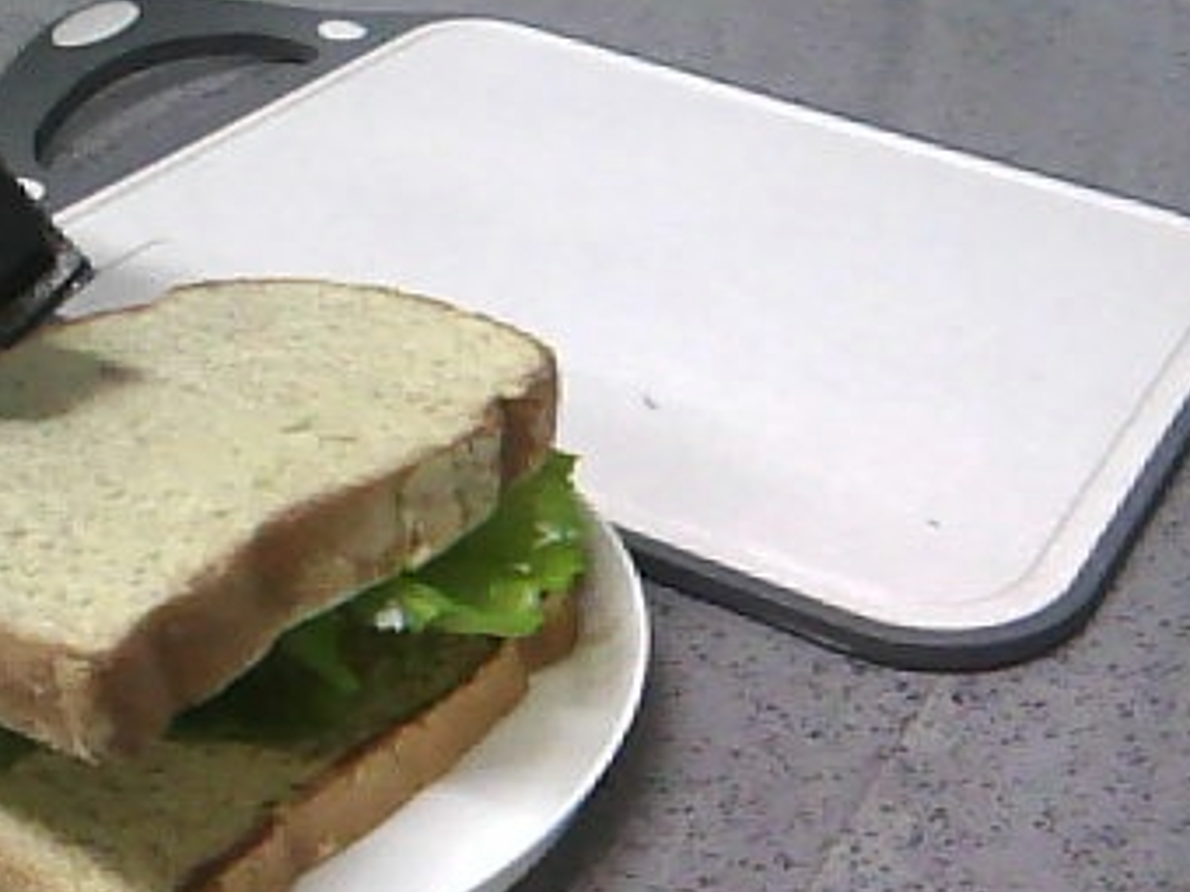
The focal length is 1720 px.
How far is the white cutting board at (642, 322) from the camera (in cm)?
48.6
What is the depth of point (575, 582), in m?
0.36
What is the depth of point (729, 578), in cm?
38.6
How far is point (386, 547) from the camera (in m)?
0.30
